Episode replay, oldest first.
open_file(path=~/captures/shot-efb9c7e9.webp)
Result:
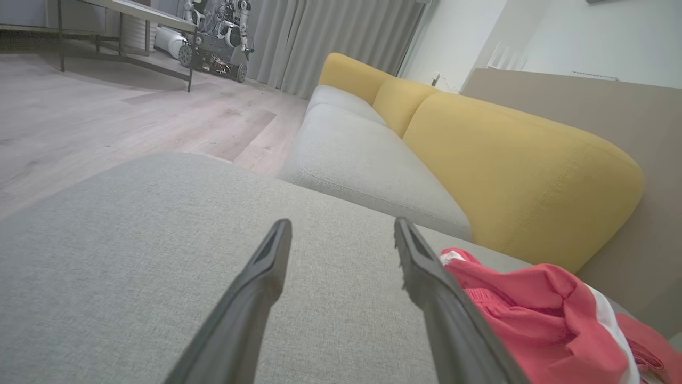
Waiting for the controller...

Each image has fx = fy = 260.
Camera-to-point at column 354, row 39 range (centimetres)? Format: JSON {"estimate_cm": 325.1}
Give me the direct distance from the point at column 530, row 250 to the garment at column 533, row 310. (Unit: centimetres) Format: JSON {"estimate_cm": 54.7}
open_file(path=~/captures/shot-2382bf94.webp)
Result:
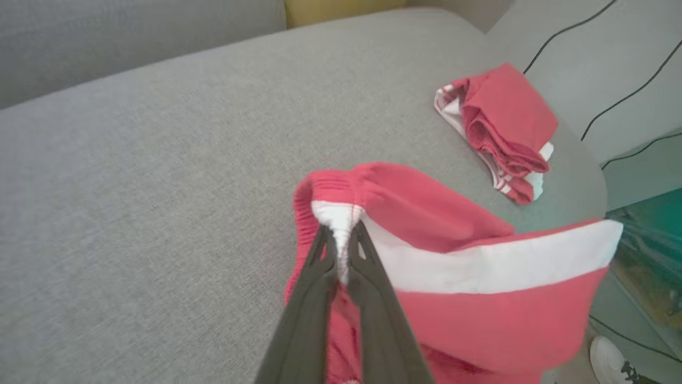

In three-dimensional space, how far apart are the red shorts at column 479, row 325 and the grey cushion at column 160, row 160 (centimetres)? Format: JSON {"estimate_cm": 23.8}
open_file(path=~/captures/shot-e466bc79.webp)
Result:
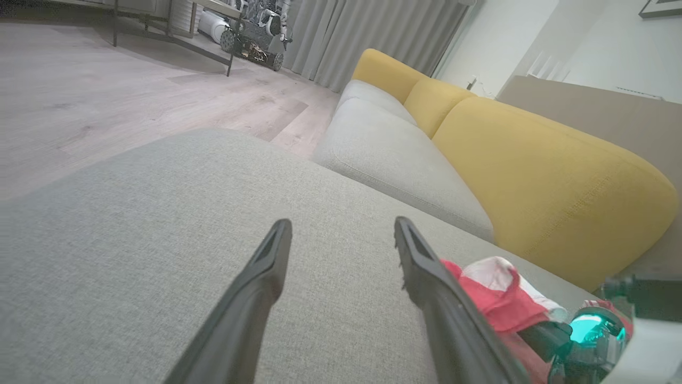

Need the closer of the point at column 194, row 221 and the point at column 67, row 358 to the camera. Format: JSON {"estimate": "point at column 67, row 358"}
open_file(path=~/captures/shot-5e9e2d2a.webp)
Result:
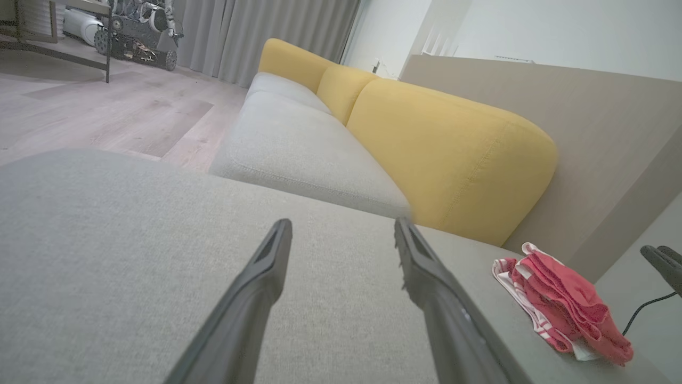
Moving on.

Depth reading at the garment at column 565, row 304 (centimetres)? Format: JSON {"estimate_cm": 33.8}
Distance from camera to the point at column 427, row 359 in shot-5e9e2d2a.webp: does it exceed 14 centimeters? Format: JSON {"estimate": true}
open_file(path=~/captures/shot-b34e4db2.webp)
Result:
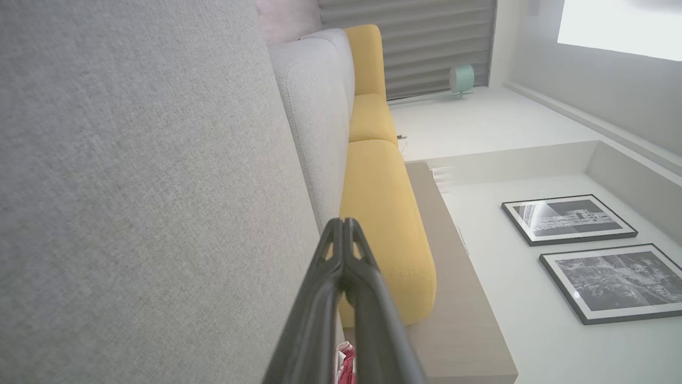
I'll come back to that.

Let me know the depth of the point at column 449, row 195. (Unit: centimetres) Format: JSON {"estimate_cm": 202.7}
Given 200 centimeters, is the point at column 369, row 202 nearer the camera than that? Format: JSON {"estimate": true}
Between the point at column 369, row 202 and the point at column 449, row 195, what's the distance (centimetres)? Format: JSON {"estimate_cm": 118.0}
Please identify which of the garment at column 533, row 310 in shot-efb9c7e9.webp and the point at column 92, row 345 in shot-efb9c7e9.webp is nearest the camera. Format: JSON {"estimate": "point at column 92, row 345 in shot-efb9c7e9.webp"}
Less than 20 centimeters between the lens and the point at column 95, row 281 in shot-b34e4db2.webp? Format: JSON {"estimate": true}
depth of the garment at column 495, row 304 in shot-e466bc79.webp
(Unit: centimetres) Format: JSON {"estimate_cm": 24.8}
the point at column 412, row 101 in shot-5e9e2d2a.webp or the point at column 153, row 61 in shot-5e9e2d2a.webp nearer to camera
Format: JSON {"estimate": "point at column 412, row 101 in shot-5e9e2d2a.webp"}
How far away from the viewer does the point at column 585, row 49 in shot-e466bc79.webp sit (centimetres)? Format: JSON {"estimate_cm": 146.5}
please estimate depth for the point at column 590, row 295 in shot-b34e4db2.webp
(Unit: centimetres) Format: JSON {"estimate_cm": 118.6}
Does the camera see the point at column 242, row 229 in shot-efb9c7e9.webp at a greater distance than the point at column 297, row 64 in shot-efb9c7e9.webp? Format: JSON {"estimate": false}
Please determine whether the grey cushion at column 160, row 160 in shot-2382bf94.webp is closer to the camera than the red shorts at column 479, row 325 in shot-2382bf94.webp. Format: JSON {"estimate": false}
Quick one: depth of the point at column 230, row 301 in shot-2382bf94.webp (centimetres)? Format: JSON {"estimate_cm": 15.9}
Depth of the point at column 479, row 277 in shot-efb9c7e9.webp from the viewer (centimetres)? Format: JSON {"estimate_cm": 27.5}
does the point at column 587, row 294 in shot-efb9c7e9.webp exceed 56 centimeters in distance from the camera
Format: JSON {"estimate": false}
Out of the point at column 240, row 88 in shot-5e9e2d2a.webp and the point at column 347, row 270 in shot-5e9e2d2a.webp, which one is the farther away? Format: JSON {"estimate": "point at column 240, row 88 in shot-5e9e2d2a.webp"}
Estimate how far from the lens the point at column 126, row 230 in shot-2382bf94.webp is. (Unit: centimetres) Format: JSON {"estimate_cm": 15.7}
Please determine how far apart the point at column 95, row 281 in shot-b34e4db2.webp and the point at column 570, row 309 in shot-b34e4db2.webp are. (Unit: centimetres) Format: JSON {"estimate_cm": 164.7}
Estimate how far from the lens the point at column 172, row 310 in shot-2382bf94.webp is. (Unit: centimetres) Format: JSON {"estimate_cm": 14.8}
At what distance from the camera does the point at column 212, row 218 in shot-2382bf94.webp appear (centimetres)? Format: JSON {"estimate_cm": 17.5}
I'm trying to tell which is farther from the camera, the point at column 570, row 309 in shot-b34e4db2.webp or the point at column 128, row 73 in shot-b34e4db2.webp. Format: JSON {"estimate": "point at column 570, row 309 in shot-b34e4db2.webp"}
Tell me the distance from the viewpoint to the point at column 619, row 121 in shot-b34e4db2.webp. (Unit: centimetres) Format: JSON {"estimate_cm": 187.0}
